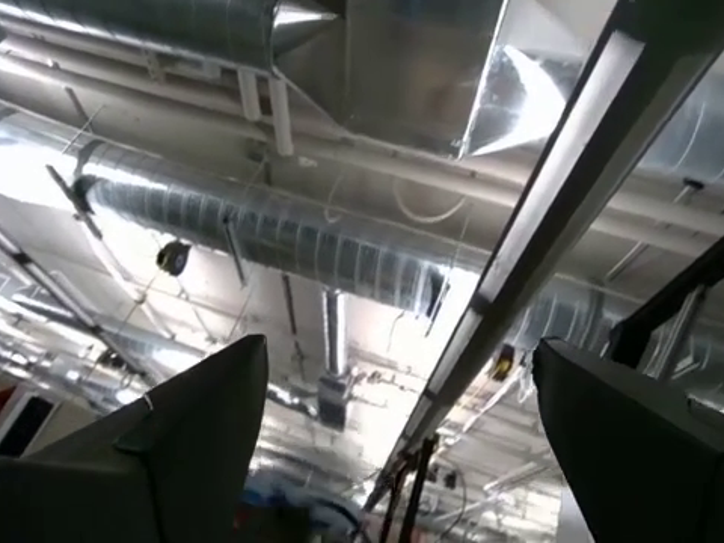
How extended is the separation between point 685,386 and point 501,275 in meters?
1.62

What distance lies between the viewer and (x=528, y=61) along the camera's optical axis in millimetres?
1425

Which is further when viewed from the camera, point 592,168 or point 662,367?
point 592,168

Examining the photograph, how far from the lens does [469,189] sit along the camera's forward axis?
2.39 meters

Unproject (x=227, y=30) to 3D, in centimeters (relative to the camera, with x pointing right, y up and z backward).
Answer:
(-45.9, 81.7, -165.5)

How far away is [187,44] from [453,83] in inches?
37.74

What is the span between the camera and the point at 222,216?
2.77 metres

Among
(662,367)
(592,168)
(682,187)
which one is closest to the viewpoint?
(662,367)

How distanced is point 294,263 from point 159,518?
2.77 m

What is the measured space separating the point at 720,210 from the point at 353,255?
171.1 centimetres

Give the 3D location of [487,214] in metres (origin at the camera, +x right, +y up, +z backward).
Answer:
(0.661, 0.297, -2.574)

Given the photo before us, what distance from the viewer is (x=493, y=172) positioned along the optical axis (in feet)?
7.60

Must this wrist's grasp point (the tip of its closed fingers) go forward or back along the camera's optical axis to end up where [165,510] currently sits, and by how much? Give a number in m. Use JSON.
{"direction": "back", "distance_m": 0.047}

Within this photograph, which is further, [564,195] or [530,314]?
[530,314]

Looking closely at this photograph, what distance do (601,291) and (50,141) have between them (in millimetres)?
3338

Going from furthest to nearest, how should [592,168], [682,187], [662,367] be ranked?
[682,187]
[592,168]
[662,367]

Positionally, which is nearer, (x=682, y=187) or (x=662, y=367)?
(x=662, y=367)

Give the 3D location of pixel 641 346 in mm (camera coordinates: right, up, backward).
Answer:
(510, -136, -886)

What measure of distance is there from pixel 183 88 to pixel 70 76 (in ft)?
2.48

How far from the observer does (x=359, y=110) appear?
1.77 meters

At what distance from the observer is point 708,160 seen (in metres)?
1.49

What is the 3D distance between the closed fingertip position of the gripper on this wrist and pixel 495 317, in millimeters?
1948

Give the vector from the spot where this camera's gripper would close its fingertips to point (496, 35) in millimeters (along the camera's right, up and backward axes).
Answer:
(379, 701, -1297)

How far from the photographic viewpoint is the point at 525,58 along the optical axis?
1.42 metres

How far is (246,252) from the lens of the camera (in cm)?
286.3

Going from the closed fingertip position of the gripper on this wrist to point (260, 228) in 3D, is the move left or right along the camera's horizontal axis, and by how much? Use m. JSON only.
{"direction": "left", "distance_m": 0.581}

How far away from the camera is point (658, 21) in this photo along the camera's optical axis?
908mm
